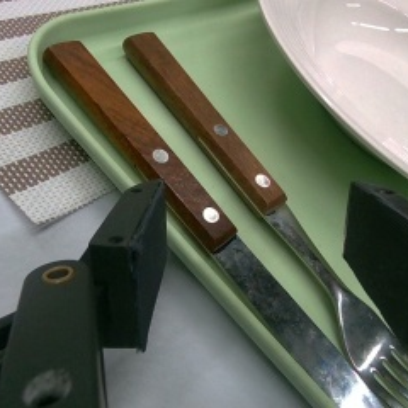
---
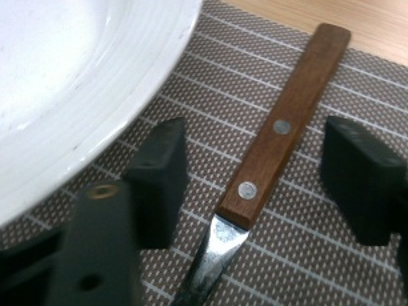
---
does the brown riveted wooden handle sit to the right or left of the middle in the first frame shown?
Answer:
Left.
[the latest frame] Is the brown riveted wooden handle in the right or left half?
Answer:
Right.
